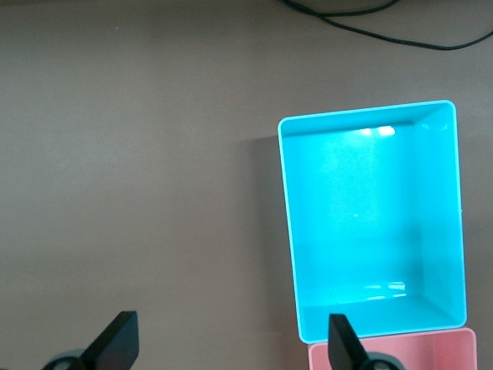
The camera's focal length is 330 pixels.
Must the end effector translate rightward to align with the blue bin at column 370, row 174? Answer: Yes.
How far should the end effector advance along its axis to be level with the blue bin at column 370, row 174? [cm] Answer: 37.8 cm.
Looking through the gripper camera, what's the vertical distance between the gripper's aim line and the blue bin at column 370, row 174? [cm] Answer: Up 6.3 cm.
